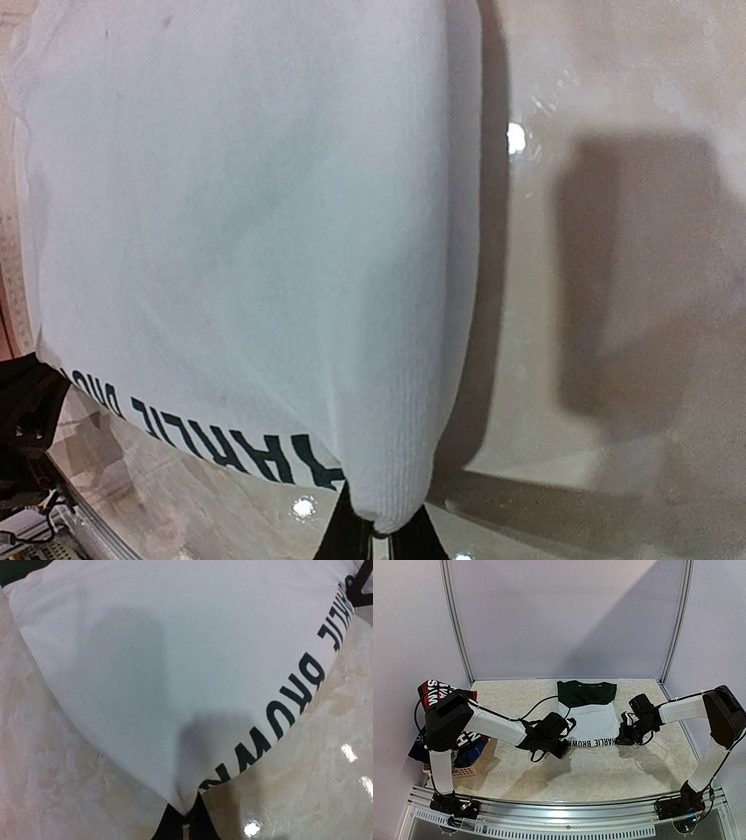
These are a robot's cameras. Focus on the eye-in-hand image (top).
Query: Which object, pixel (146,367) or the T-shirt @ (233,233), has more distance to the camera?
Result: pixel (146,367)
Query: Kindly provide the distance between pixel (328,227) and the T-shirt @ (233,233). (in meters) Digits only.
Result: 0.031
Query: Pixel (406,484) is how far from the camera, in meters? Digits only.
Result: 0.070
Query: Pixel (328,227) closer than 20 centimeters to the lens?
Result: Yes.
